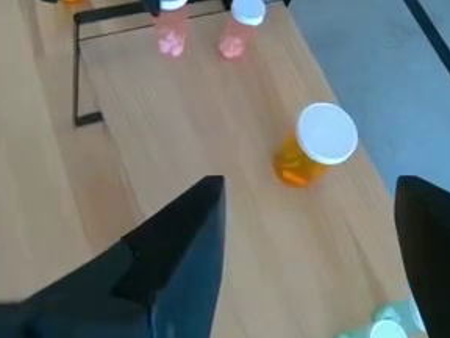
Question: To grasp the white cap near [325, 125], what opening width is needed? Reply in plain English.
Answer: Edge to edge, the white cap near [325, 125] spans 44 mm.

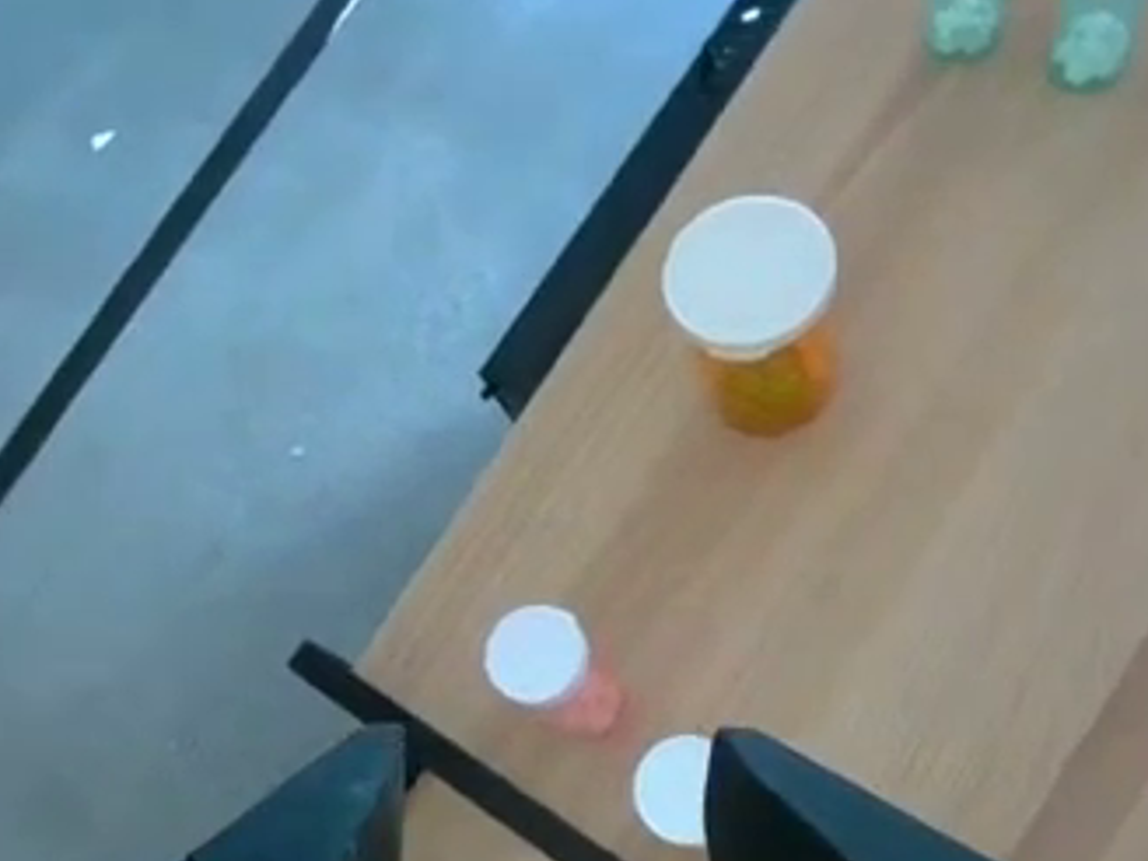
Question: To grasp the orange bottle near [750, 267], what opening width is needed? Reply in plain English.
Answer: Edge to edge, the orange bottle near [750, 267] spans 38 mm.

